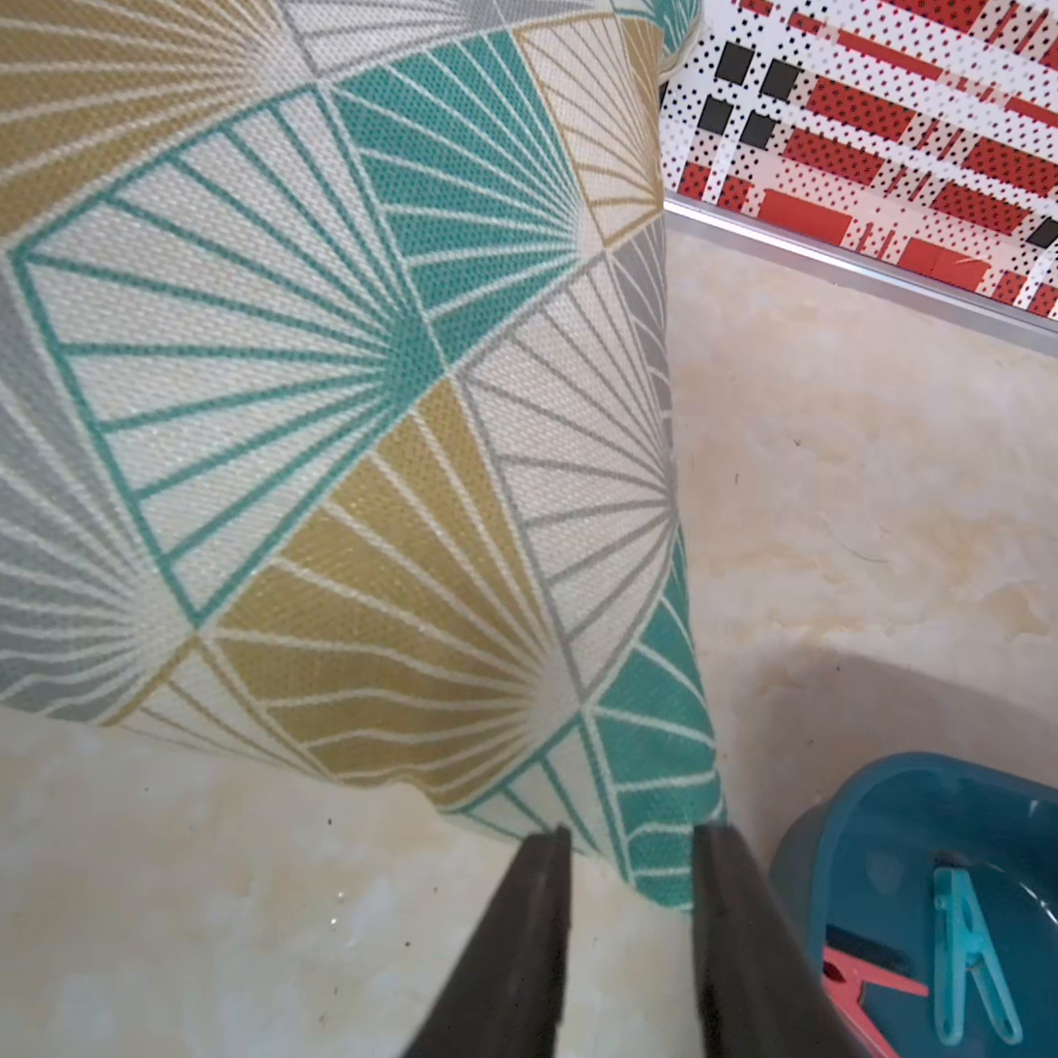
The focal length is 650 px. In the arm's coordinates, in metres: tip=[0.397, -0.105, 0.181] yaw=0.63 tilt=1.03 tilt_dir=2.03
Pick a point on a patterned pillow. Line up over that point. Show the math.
Patterned pillow: pixel (183, 382)
Spot straight below the gripper: (499, 889)
Error right in the image: about -0.084 m
Error up in the image: about 0.078 m
Image right, in the arm's axes = (cos(yaw), sin(yaw)) = (cos(0.63), sin(0.63)) = (0.808, 0.589)
Image up, in the arm's axes = (-sin(yaw), cos(yaw)) = (-0.589, 0.808)
Move = error right * image right + error up * image up = -0.084 * (0.808, 0.589) + 0.078 * (-0.589, 0.808) = (-0.114, 0.014) m
Goal = tip + move = (0.397, -0.105) + (-0.114, 0.014) = (0.283, -0.091) m
Distance to move = sqrt((-0.114)^2 + 0.014^2) = 0.115 m
Lined up before moving (within 0.02 m)? 0.115 >= 0.02, so no
